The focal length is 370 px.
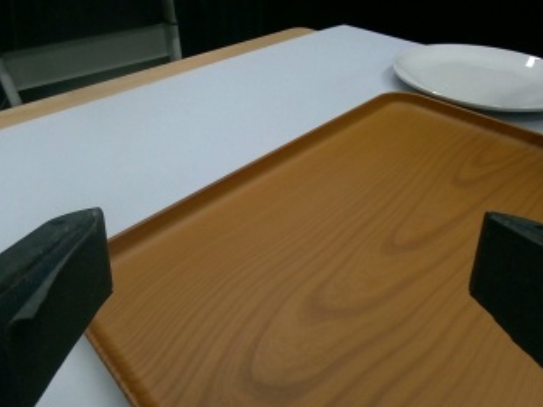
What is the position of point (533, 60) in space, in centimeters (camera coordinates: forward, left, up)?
(47.3, -32.6, 17.9)

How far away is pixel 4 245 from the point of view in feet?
0.766

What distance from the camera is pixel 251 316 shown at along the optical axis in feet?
0.654

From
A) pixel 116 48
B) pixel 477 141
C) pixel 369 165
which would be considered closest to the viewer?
pixel 369 165

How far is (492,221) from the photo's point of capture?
0.082 meters

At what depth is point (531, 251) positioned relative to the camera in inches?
2.92

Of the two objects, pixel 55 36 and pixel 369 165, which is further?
pixel 55 36

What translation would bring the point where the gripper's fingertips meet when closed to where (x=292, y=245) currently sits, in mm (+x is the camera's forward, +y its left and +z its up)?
(128, -10, -20)

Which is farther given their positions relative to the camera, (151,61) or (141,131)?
(151,61)

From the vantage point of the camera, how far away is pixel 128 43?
1651mm

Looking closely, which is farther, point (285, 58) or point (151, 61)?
point (151, 61)

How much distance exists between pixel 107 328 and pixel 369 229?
17.2 centimetres

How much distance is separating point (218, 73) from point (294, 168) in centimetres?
23.8

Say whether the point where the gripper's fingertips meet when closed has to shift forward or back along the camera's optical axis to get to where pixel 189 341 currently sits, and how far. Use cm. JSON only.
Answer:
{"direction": "forward", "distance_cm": 7.2}

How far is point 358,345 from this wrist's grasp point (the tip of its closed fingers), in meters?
0.107

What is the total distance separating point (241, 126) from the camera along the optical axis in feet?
1.212

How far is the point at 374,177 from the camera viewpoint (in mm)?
301

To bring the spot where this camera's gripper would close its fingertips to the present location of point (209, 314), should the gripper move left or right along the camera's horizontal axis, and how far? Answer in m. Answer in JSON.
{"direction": "left", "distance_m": 0.038}

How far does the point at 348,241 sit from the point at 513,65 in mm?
404

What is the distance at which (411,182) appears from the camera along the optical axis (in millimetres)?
296

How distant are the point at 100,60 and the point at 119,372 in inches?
69.04

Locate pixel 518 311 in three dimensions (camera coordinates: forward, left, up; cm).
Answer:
(7.8, -5.1, -2.2)

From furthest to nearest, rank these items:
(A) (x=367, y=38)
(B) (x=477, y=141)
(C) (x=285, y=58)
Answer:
(A) (x=367, y=38)
(C) (x=285, y=58)
(B) (x=477, y=141)

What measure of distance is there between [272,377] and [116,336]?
83 millimetres

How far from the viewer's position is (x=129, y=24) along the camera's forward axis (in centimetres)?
164.3

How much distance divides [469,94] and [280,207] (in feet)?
0.966

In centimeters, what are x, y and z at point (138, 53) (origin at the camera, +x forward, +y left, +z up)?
(170.0, 62.9, 70.8)
